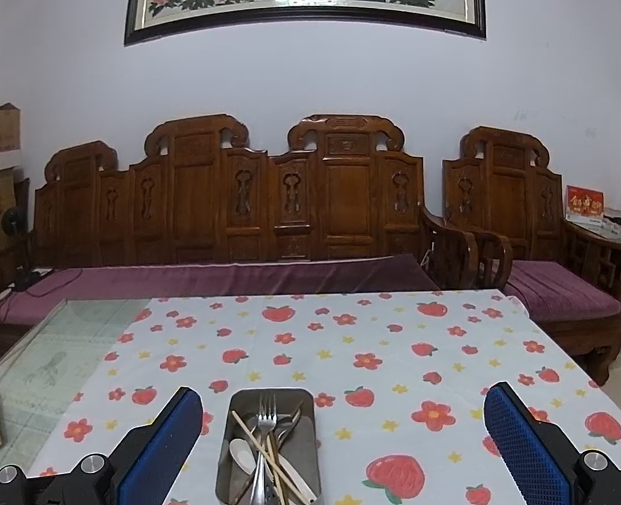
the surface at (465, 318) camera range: 0.79 metres
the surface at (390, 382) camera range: 0.58 metres
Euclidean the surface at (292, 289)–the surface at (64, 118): 1.63 metres
